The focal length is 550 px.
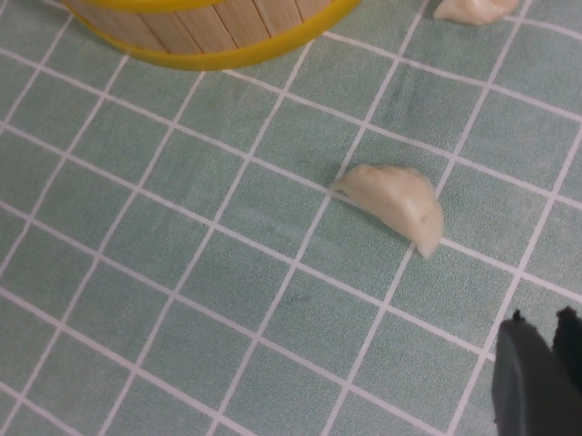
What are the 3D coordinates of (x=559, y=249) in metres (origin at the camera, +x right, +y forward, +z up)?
(0.121, 0.243, -0.014)

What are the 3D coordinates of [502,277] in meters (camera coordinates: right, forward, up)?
(0.096, 0.245, -0.027)

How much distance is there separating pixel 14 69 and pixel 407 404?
0.292 m

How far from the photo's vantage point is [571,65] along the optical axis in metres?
0.263

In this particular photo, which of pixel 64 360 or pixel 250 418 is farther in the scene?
pixel 64 360

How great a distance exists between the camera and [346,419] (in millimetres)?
244

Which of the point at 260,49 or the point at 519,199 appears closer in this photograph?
the point at 519,199

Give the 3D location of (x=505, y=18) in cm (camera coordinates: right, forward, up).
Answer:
(11.0, 27.8, 10.2)

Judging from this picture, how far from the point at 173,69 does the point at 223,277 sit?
123mm

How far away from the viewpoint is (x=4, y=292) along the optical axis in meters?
0.301

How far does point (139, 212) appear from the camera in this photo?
29.5 centimetres

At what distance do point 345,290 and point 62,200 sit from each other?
0.163 m

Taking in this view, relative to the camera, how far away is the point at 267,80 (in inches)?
11.79

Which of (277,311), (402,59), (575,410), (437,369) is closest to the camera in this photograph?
(575,410)

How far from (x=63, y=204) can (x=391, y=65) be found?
191 millimetres

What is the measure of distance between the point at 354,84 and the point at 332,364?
14.3 cm

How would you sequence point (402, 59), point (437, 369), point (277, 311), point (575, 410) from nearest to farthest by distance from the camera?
point (575, 410) < point (437, 369) < point (277, 311) < point (402, 59)

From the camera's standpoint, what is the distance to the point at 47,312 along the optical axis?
0.959 ft

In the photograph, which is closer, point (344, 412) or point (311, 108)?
point (344, 412)

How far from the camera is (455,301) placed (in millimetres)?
247

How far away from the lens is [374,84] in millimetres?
285

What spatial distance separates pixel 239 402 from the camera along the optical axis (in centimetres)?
25.8

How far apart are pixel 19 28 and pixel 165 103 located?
0.372 ft
